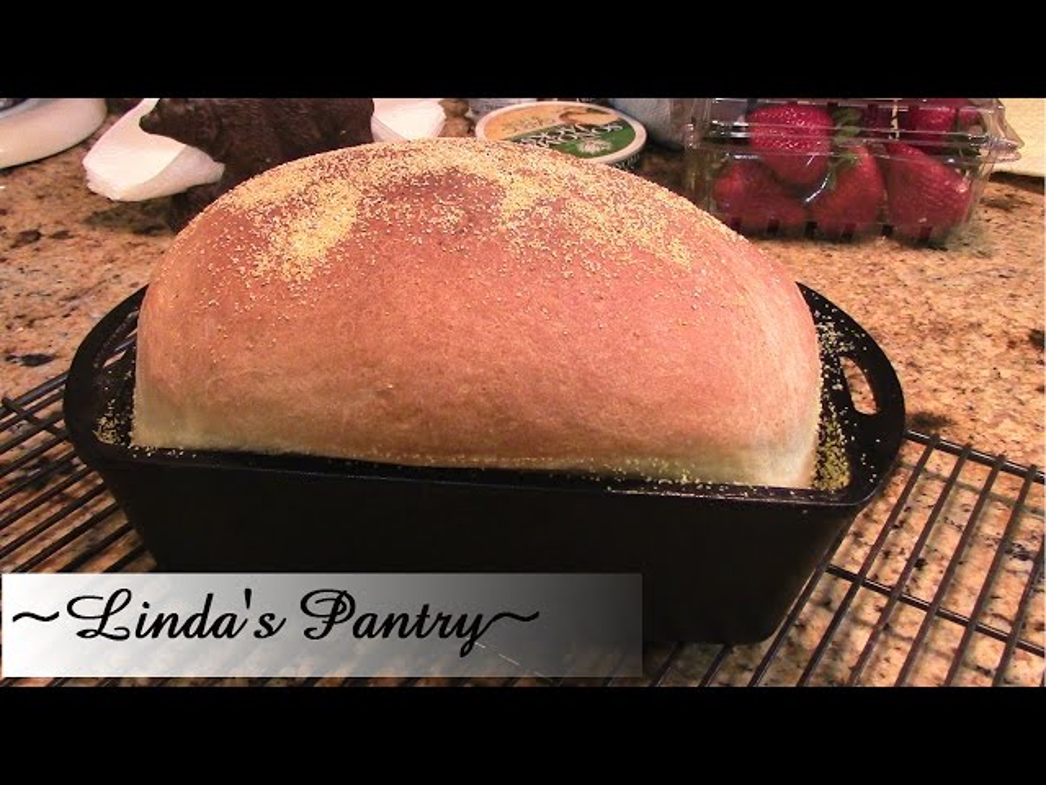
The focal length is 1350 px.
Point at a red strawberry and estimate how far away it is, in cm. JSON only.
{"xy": [755, 198], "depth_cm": 67.8}
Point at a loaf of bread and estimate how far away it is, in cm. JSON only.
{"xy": [476, 321], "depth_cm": 43.1}
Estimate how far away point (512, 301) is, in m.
0.433
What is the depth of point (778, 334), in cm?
44.6
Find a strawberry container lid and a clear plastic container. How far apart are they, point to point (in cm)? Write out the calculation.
Strawberry container lid: at (871, 125), depth ≈ 66.0 cm
Clear plastic container: at (844, 164), depth ≈ 66.1 cm
Difference in the image plane ≈ 2.3 cm
Depth difference = 66.1 - 66.0 = 0.1 cm
Straight-line distance = sqrt(difference in the image plane^2 + depth difference^2) = sqrt(2.3^2 + 0.1^2) = 2.3 cm
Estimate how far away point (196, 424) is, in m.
0.439
